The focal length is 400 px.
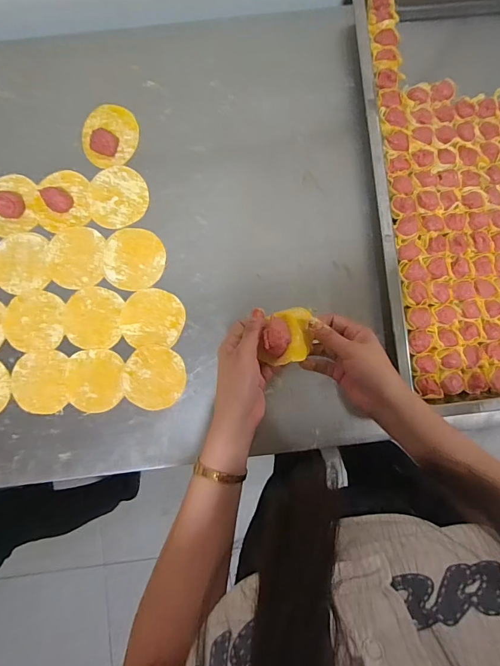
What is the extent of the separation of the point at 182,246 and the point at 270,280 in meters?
0.128

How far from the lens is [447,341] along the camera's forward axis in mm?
479

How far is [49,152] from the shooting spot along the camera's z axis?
1.903ft

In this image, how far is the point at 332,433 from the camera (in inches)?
20.17

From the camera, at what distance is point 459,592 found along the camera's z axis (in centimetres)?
19.0

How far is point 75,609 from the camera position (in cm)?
152.4

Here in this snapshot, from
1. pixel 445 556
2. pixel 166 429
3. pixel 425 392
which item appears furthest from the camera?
pixel 166 429

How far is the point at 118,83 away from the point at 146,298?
30.2cm

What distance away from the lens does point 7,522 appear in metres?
0.839

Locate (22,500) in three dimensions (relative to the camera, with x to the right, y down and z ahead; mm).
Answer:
(-467, 347, 875)

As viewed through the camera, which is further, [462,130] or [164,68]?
[164,68]

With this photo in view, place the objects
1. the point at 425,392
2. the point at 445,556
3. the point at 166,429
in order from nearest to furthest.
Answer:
the point at 445,556, the point at 425,392, the point at 166,429

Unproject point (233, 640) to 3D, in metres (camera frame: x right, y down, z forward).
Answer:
(-0.008, 0.159, 0.207)

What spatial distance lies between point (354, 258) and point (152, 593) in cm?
43.4

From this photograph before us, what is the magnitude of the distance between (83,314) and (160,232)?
14.9cm

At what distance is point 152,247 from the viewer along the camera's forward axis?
0.550 metres

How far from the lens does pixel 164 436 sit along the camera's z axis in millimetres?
535

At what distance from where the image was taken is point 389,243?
48.1 cm

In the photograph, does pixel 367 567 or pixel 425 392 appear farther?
pixel 425 392

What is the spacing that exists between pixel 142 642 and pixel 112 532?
3.466ft

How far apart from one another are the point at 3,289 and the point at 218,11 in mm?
537

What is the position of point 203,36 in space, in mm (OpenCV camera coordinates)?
(-63, -416, 572)
